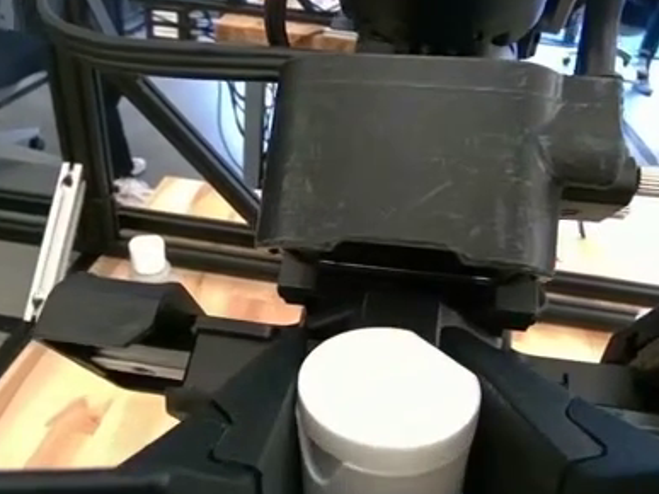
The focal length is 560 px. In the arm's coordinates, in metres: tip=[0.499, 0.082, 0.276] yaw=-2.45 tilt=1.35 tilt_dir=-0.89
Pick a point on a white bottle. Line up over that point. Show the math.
White bottle: pixel (387, 394)
Where the gripper would land: (386, 356)
Gap right in the image ~ -0.003 m
Gap up in the image ~ -0.026 m
Image right, in the arm's axes = (cos(yaw), sin(yaw)) = (cos(-2.45), sin(-2.45)) = (-0.770, -0.638)
Image up, in the arm's axes = (-sin(yaw), cos(yaw)) = (0.638, -0.770)
Move = gap right * image right + gap up * image up = -0.003 * (-0.770, -0.638) + (-0.026) * (0.638, -0.770) = (-0.014, 0.022) m
New position = tip + move = (0.499, 0.082) + (-0.014, 0.022) = (0.485, 0.104) m
Length of the move = sqrt((-0.014)**2 + 0.022**2) = 0.026 m
Lined up to begin with (within 0.02 m)? 0.026 >= 0.02, so no
